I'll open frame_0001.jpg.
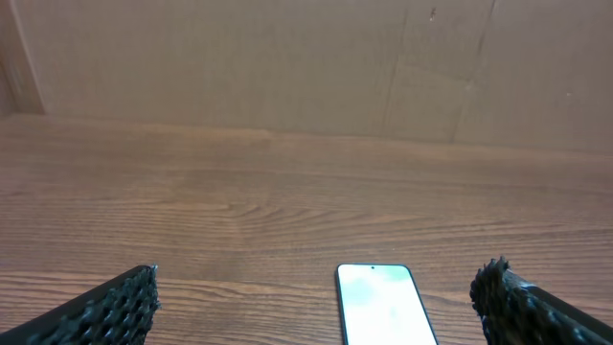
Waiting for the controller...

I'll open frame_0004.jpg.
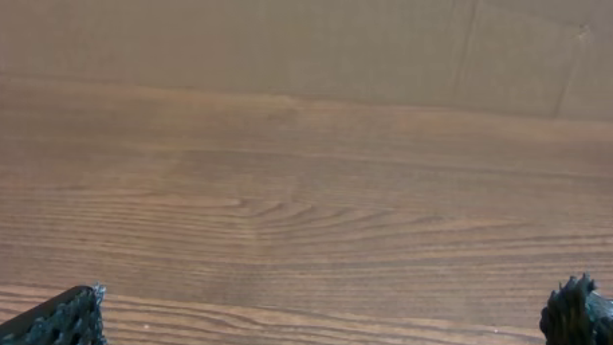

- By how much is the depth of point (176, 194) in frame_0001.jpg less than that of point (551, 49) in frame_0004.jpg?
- 15.2 cm.
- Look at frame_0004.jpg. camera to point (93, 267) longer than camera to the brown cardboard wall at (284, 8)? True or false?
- False.
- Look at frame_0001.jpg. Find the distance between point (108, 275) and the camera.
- 29.6 cm.
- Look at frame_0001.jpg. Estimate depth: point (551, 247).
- 37.4 cm.
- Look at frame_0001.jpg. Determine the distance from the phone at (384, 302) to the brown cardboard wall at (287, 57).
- 44.1 cm.
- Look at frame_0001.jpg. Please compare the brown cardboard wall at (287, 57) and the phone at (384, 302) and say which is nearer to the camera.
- The phone.
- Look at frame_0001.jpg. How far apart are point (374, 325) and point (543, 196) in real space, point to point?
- 38.3 cm.
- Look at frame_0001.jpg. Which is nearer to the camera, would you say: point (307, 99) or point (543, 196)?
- Point (543, 196).
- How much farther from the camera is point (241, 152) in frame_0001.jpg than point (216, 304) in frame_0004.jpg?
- 22.4 cm.
